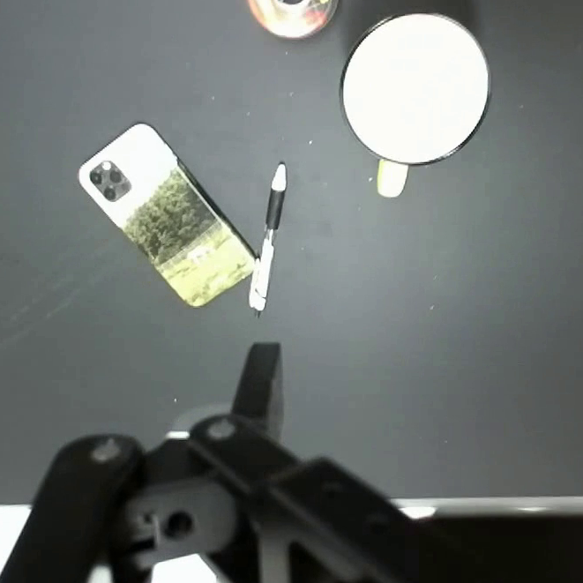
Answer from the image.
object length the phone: 150 mm
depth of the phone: 529 mm
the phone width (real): 75 mm
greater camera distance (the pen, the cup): The pen
